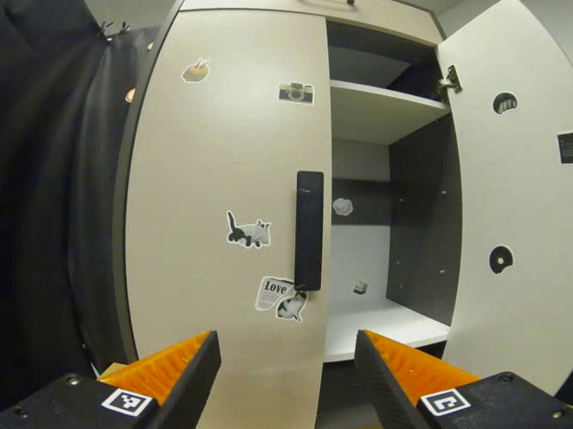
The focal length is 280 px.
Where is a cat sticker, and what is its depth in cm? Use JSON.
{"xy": [248, 236], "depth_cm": 32.2}
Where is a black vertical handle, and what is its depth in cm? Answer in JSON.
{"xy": [310, 180], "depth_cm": 32.2}
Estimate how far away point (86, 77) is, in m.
0.640
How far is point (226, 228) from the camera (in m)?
0.318
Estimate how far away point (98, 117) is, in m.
0.684
